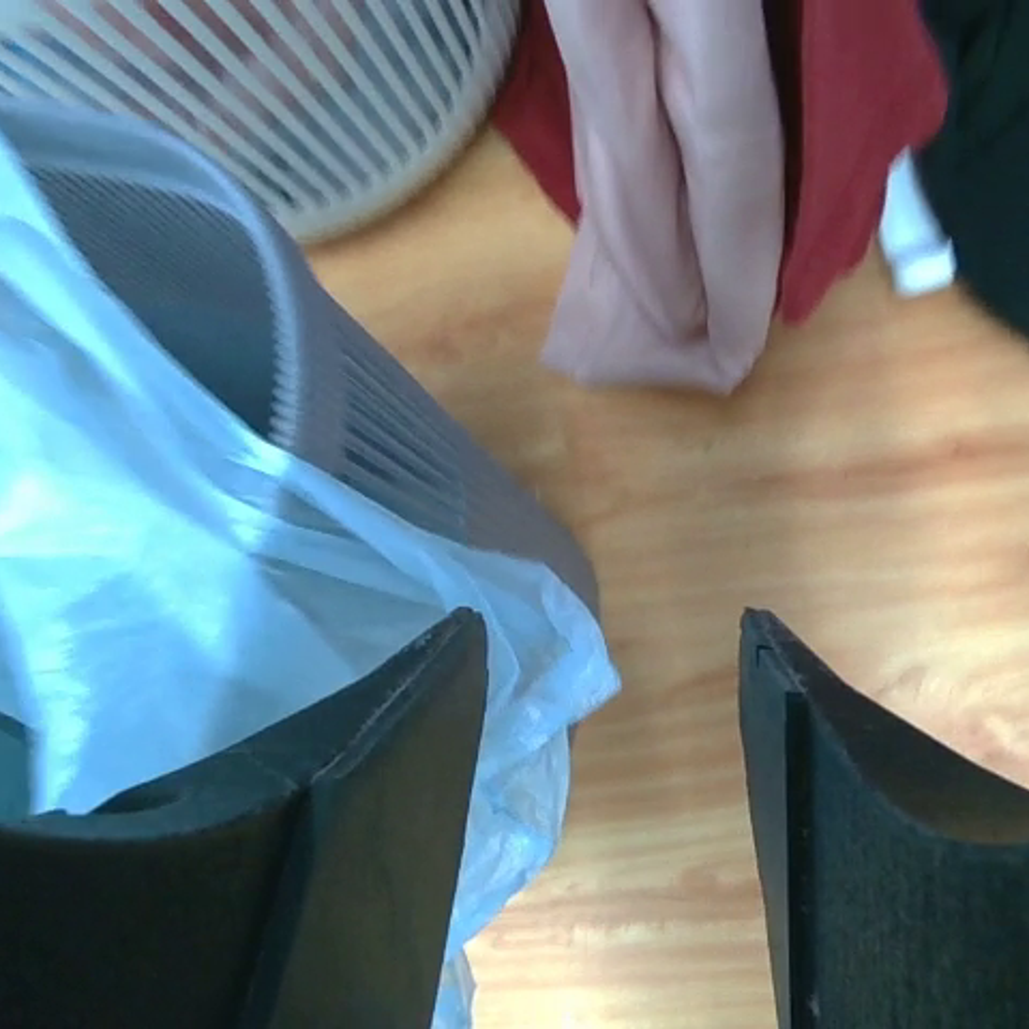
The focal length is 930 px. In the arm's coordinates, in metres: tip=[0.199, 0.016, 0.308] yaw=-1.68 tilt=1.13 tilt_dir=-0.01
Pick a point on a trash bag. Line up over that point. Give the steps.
Trash bag: pixel (52, 534)
Spot straight below the gripper: (771, 710)
Offset right in the picture ≈ -0.104 m
Offset up in the picture ≈ 0.019 m
Picture right, in the arm's axes = (cos(yaw), sin(yaw)) = (cos(-1.68), sin(-1.68)) = (-0.109, -0.994)
Picture up, in the arm's axes = (-sin(yaw), cos(yaw)) = (0.994, -0.109)
Move = offset right * picture right + offset up * picture up = -0.104 * (-0.109, -0.994) + 0.019 * (0.994, -0.109) = (0.030, 0.101) m
Target = tip + move = (0.199, 0.016) + (0.030, 0.101) = (0.229, 0.117) m
Distance to move = sqrt(0.030^2 + 0.101^2) = 0.105 m
Lined up already (within 0.02 m)? 0.105 >= 0.02, so no
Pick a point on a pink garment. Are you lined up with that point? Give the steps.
Pink garment: pixel (684, 127)
Spot straight below the gripper: (771, 710)
Offset right in the picture ≈ -0.001 m
Offset up in the picture ≈ 0.154 m
Picture right, in the arm's axes = (cos(yaw), sin(yaw)) = (cos(-1.68), sin(-1.68)) = (-0.109, -0.994)
Picture up, in the arm's axes = (-sin(yaw), cos(yaw)) = (0.994, -0.109)
Move = offset right * picture right + offset up * picture up = -0.001 * (-0.109, -0.994) + 0.154 * (0.994, -0.109) = (0.153, -0.016) m
Target = tip + move = (0.199, 0.016) + (0.153, -0.016) = (0.352, 0.000) m
Distance to move = sqrt(0.153^2 + (-0.016)^2) = 0.154 m
Lined up (within 0.02 m)? 0.154 >= 0.02, so no
